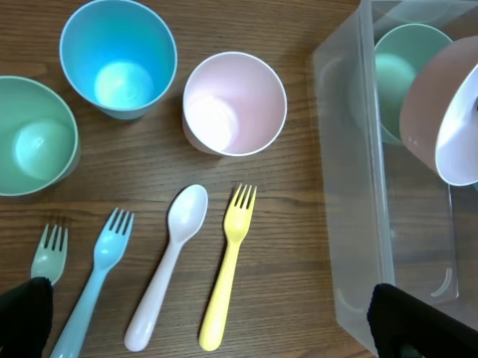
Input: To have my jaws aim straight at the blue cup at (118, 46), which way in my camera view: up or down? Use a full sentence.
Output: As shown by the wrist cam, the gripper reaches the blue cup at (118, 46) in aim by moving up.
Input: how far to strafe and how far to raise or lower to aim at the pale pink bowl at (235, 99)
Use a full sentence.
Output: You point straight at the pale pink bowl at (235, 99) after moving 2.0 cm right and 0.8 cm up.
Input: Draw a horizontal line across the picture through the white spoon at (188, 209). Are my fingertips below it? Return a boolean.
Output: True.
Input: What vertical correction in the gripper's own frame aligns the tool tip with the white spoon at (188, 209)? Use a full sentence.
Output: The up/down offset of the white spoon at (188, 209) from the tool axis, in the end effector's frame, is 8.3 cm down.
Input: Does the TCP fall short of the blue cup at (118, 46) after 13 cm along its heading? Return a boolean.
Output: true
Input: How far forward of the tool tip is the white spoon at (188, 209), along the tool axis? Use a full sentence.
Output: In the pointing direction, the distance still to close between the jaws and the white spoon at (188, 209) is 18.4 cm.
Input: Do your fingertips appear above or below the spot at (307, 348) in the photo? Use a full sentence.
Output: In the photo, the fingertips are above the spot at (307, 348).
